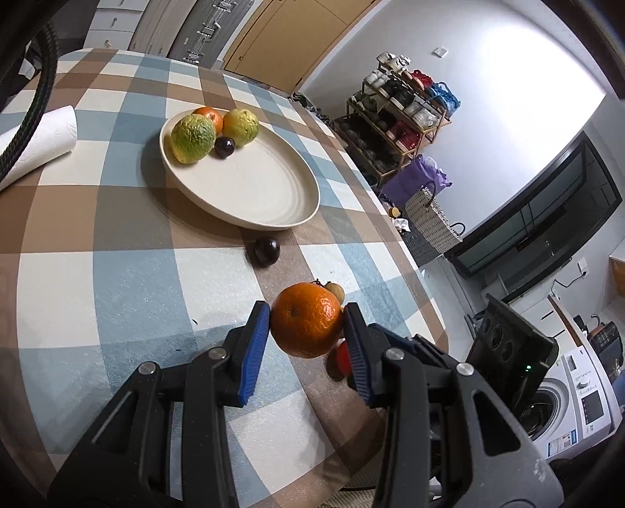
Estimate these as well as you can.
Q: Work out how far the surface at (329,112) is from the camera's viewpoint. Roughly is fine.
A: ~277 centimetres
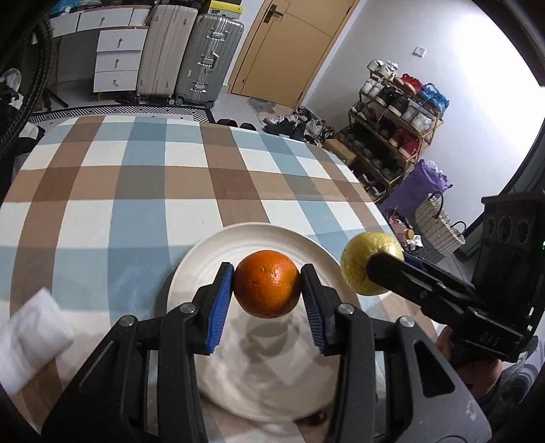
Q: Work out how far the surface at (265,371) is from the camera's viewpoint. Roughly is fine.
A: ~18 centimetres
